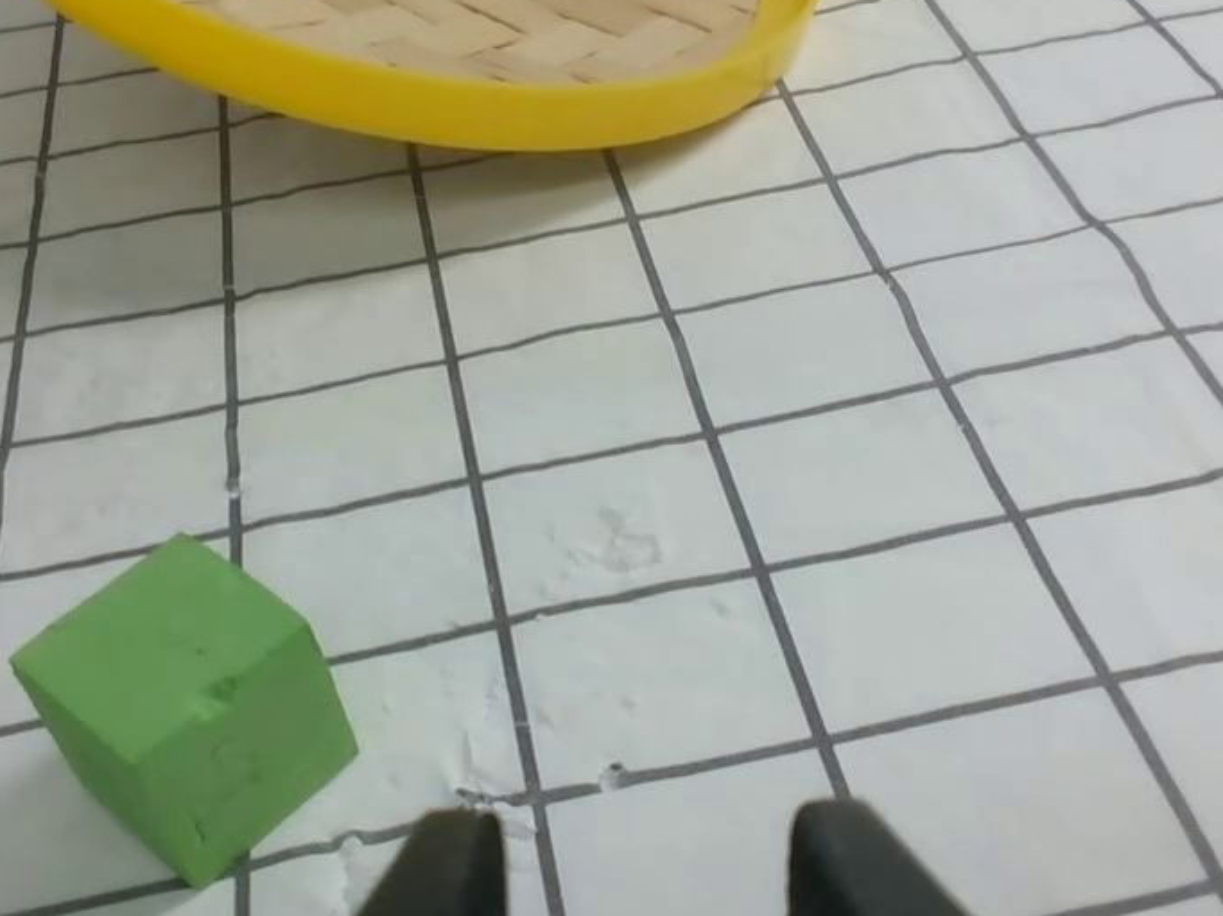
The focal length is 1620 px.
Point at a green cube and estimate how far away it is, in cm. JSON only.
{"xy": [176, 680], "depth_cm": 24.4}
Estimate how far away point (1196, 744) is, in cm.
25.7
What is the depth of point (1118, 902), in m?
0.239
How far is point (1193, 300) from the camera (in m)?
0.336
